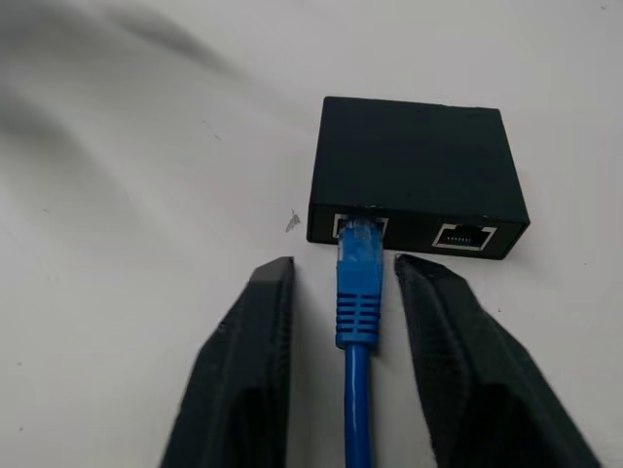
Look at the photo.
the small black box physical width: 0.055 m
